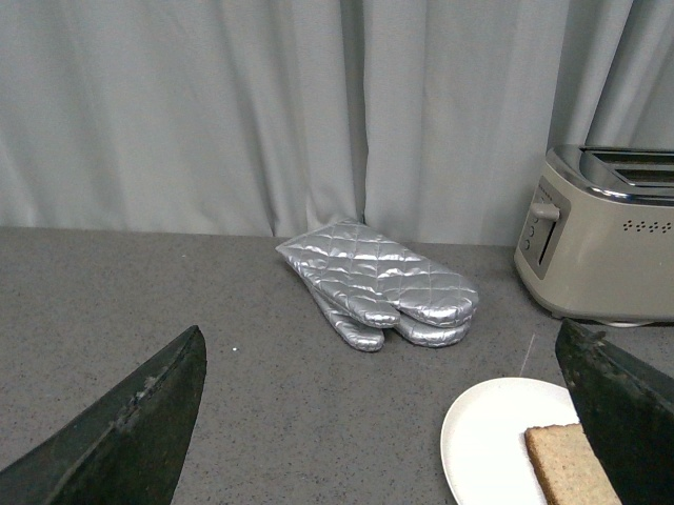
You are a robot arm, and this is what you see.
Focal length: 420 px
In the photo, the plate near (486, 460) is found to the right of the gripper.
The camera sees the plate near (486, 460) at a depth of 37.2 cm.
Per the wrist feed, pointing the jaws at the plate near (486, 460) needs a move down.
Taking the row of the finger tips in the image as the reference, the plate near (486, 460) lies below it.
